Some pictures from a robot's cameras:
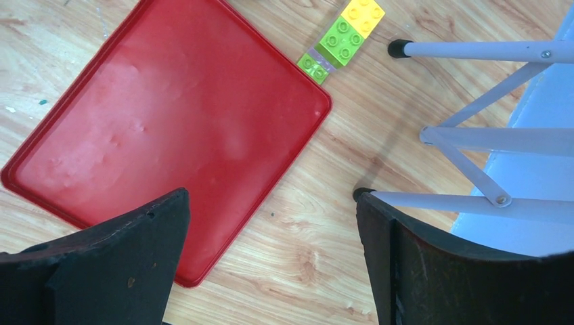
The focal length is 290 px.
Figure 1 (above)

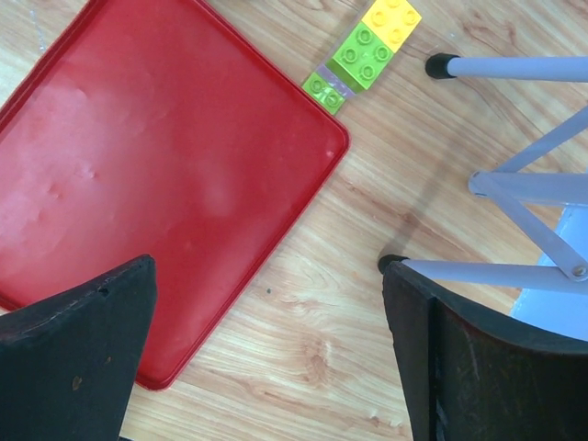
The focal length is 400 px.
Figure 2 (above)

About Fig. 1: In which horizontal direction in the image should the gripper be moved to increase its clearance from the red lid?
right
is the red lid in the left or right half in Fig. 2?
left
